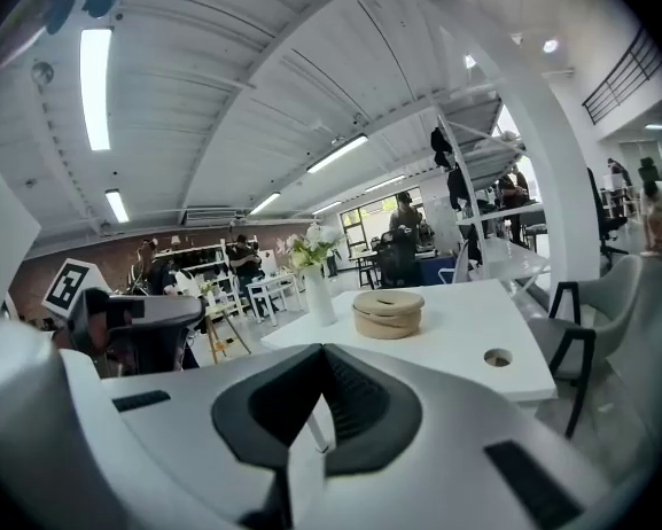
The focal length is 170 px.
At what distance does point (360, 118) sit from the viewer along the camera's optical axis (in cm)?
214.8

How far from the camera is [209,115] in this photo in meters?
1.337

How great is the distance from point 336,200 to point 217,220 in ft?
10.825

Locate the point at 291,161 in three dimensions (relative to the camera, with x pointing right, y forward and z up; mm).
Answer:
(-739, 2977, 2003)

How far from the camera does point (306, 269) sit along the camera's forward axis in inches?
24.38

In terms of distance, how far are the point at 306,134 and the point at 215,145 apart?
138.8 cm

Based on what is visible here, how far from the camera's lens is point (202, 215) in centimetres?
365.1

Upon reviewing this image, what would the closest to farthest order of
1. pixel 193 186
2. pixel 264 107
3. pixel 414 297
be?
pixel 414 297 < pixel 264 107 < pixel 193 186

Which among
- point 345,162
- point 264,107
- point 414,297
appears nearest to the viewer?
point 414,297

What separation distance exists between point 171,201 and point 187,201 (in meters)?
0.464

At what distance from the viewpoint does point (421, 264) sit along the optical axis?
5.552ft

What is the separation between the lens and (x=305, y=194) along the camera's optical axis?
476.1 centimetres

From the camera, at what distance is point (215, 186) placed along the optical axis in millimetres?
2938

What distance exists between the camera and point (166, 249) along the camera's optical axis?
10.496 ft

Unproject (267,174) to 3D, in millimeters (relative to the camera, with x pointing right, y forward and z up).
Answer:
(-1306, 3225, 1883)

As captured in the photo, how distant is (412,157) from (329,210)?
8.600 feet

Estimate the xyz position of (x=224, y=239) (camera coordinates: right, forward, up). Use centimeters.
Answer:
(-286.7, 415.8, 69.1)

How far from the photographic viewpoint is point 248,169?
9.143ft

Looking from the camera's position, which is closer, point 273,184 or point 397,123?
point 397,123

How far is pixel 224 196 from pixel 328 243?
164.04 inches

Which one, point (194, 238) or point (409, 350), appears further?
point (194, 238)

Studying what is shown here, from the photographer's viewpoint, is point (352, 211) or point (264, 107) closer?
point (264, 107)

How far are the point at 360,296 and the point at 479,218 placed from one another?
0.950 metres
